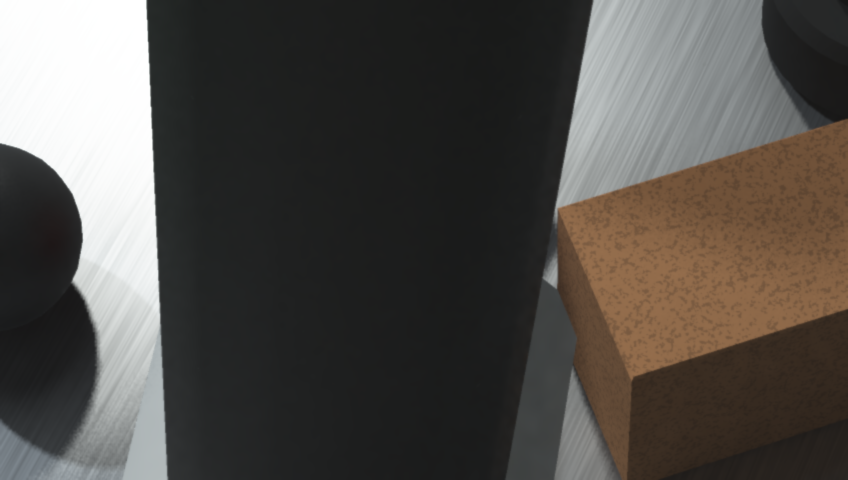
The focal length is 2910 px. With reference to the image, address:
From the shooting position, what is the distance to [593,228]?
0.820 m

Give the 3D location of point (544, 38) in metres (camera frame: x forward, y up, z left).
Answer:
(0.492, 0.034, -0.020)

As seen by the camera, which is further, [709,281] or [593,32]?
[593,32]

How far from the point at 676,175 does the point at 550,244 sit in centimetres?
7.9

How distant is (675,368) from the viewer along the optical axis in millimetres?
797

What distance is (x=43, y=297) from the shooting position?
0.860 meters

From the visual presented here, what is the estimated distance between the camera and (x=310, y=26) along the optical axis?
1.538 ft

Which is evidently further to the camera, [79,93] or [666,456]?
[79,93]

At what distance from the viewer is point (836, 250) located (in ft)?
2.667

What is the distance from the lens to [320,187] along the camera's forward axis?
1.675 feet

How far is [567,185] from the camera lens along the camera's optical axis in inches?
35.74

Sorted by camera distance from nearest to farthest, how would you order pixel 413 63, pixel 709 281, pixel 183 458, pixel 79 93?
pixel 413 63 → pixel 183 458 → pixel 709 281 → pixel 79 93

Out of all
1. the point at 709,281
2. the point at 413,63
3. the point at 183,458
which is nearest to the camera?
the point at 413,63

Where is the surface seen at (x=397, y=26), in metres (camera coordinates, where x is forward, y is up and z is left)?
(0.466, 0.034, 0.004)

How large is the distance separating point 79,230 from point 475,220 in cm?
35.7

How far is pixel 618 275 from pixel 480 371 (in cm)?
22.5

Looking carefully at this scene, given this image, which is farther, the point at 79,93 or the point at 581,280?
the point at 79,93

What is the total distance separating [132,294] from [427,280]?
0.362 metres

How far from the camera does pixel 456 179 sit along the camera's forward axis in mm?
513

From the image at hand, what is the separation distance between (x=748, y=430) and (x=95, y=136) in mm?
231

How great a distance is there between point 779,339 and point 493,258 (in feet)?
0.879

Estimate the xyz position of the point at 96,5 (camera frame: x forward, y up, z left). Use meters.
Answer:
(0.950, 0.076, 0.107)

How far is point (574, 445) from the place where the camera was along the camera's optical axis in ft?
2.823
